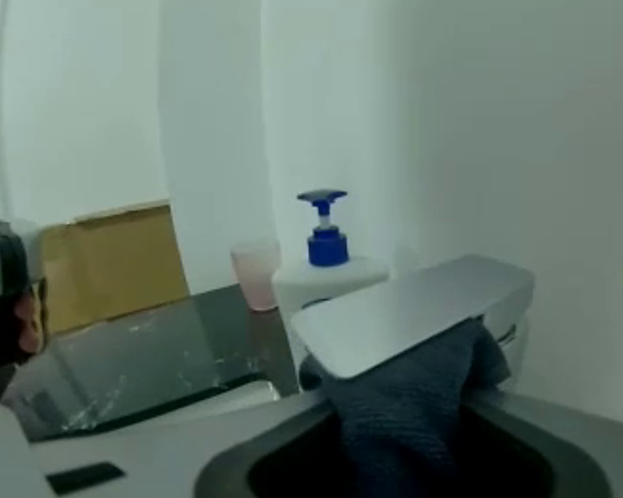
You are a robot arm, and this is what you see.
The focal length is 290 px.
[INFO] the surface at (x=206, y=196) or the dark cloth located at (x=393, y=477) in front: dark cloth located at (x=393, y=477)
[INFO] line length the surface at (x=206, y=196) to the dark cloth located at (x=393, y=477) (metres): 0.590
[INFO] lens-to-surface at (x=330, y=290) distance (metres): 0.210
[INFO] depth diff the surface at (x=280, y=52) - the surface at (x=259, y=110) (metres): -0.121
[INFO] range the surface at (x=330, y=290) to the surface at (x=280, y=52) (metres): 0.448
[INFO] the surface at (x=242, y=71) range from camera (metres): 0.549
